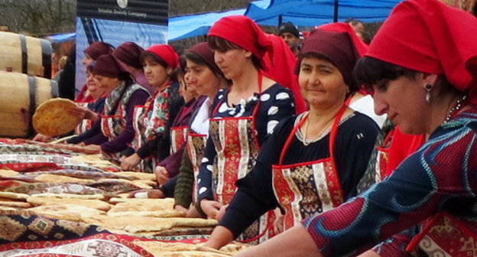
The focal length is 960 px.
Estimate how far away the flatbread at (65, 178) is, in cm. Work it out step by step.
Endpoints: (35, 177), (95, 181)
True size ≈ 37.5 cm
Size in the image = √((95 - 35)² + (181 - 177)²) = 60 px
Depth = focal length × true size / size in the image = 960 × 37.5 / 60 = 600.0 cm
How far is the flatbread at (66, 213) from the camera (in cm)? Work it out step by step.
Endpoints: (29, 209), (105, 215)
True size ≈ 34.6 cm
Size in the image = √((105 - 29)² + (215 - 209)²) = 76 px
Depth = focal length × true size / size in the image = 960 × 34.6 / 76 = 437.1 cm
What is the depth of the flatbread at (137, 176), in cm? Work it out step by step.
Endpoints: (114, 174), (155, 177)
True size ≈ 27.9 cm
Size in the image = √((155 - 114)² + (177 - 174)²) = 41 px
Depth = focal length × true size / size in the image = 960 × 27.9 / 41 = 653.3 cm
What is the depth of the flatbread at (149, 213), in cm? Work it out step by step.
Endpoints: (107, 213), (182, 213)
True size ≈ 34.7 cm
Size in the image = 182 - 107 = 75 px
Depth = focal length × true size / size in the image = 960 × 34.7 / 75 = 444.2 cm
